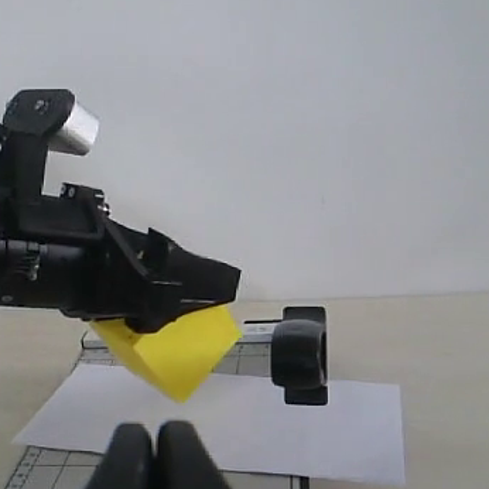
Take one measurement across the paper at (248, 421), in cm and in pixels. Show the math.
True size ≈ 24.3 cm
Edge pixels: (44, 404), (402, 435)
Size in the image = √((402 − 44)² + (435 − 404)²) = 359 px
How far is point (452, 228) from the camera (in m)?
0.639
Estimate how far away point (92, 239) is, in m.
0.347
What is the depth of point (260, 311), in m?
0.689
